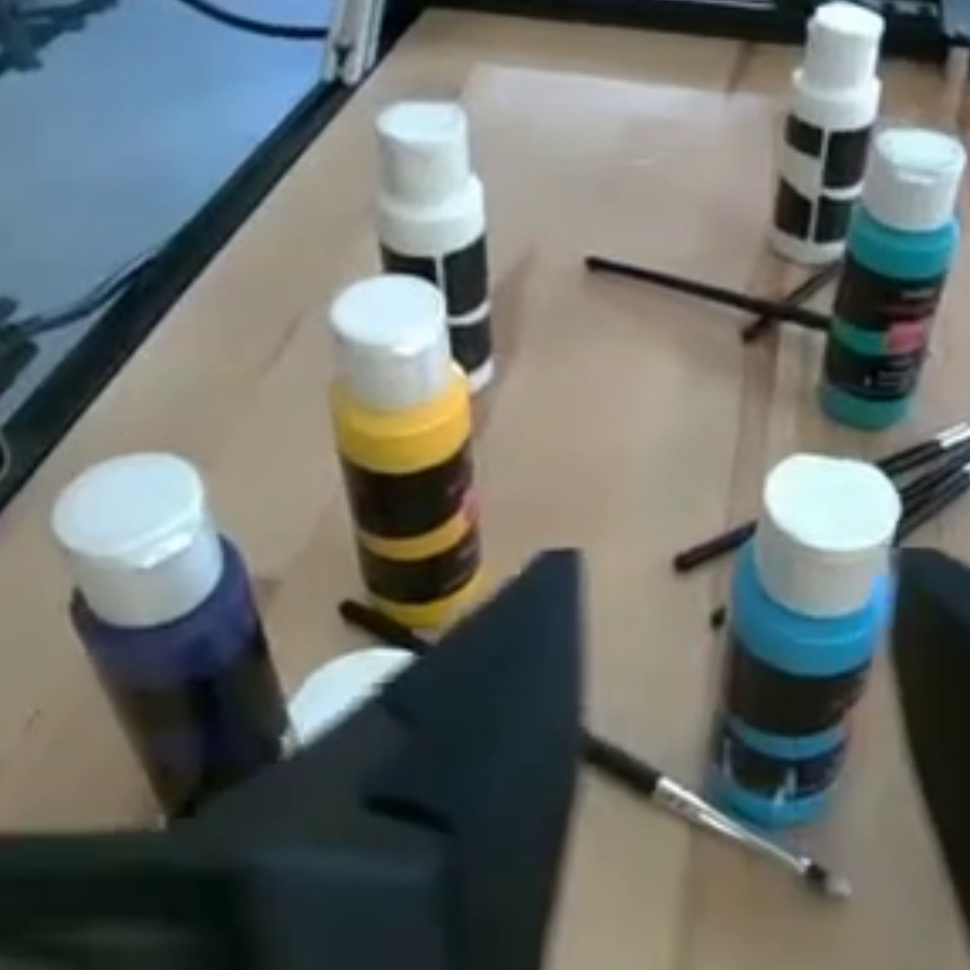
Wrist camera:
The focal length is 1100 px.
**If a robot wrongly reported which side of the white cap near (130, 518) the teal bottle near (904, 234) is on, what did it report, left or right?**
Left

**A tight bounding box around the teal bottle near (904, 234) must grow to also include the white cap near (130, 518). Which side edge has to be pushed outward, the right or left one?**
Left

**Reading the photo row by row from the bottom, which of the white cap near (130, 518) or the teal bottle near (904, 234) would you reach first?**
The white cap

